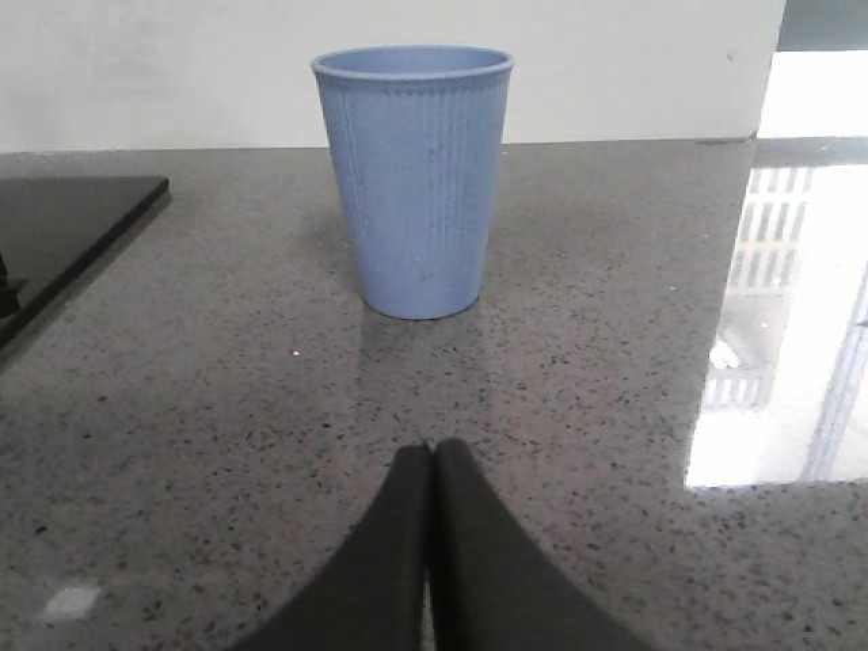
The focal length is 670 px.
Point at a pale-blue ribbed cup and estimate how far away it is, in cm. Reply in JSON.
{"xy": [414, 178], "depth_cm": 25.6}
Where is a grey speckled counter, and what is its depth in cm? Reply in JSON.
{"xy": [597, 341], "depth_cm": 28.1}
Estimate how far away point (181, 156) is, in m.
0.535
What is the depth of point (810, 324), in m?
0.294
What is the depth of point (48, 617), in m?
0.170
